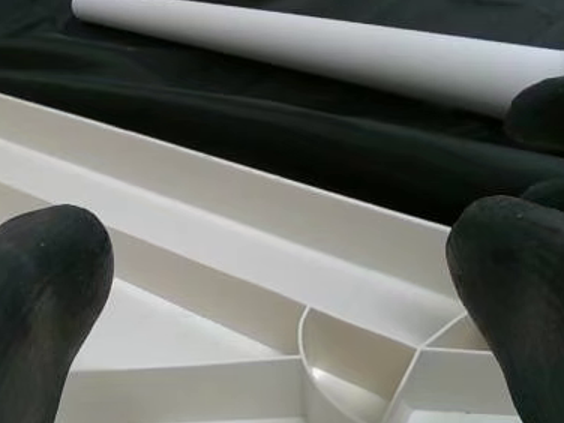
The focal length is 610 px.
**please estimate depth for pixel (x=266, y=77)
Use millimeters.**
355 mm

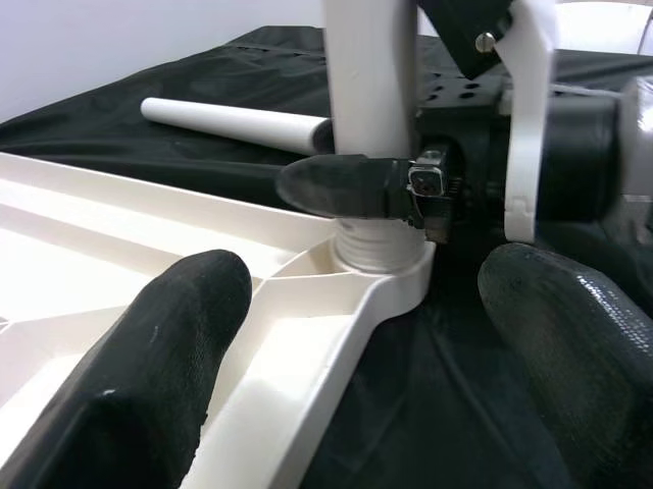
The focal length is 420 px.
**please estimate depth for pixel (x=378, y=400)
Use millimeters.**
180 mm

